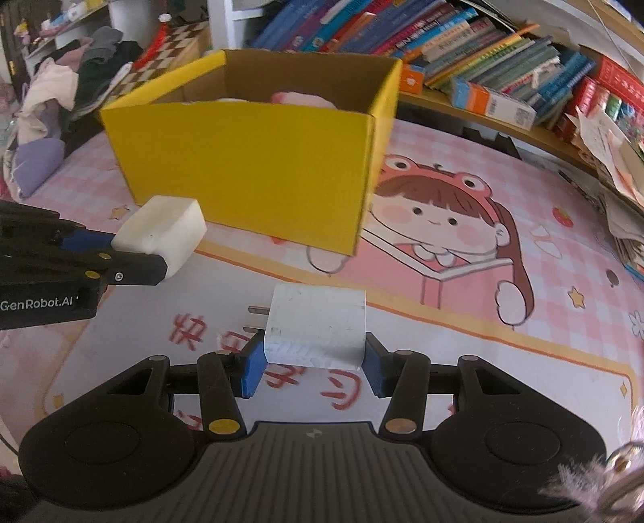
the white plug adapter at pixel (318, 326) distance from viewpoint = 13.3 centimeters
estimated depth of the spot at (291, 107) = 15.4 centimeters
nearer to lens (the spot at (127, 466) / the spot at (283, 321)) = the spot at (127, 466)
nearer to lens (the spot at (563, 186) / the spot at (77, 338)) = the spot at (77, 338)
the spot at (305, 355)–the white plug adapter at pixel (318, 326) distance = 1.4 centimeters
